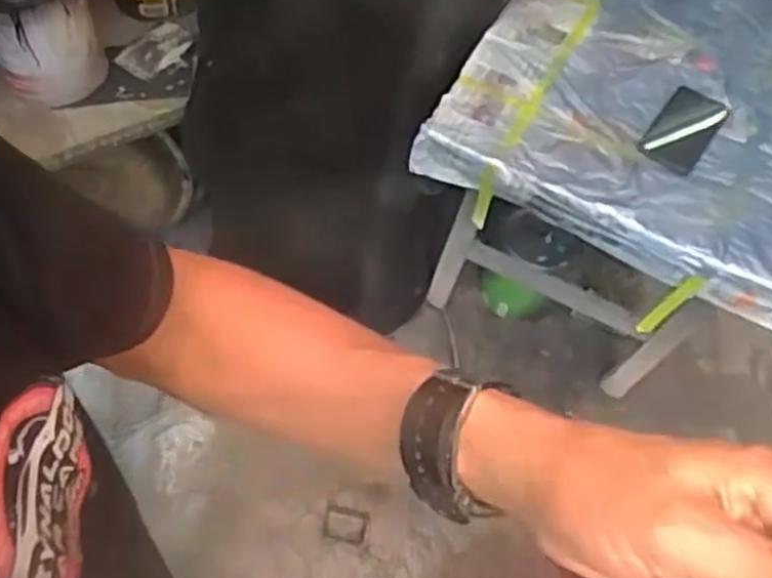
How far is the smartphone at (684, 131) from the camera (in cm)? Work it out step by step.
Edges: (706, 96), (659, 164)
Actual span across the line of sight ≈ 12.6 cm
Span in the image = √((706 - 659)² + (164 - 96)²) = 83 px
Focal length ≈ 810 px
Depth = focal length · actual span / span in the image = 810 · 12.6 / 83 = 123.0 cm
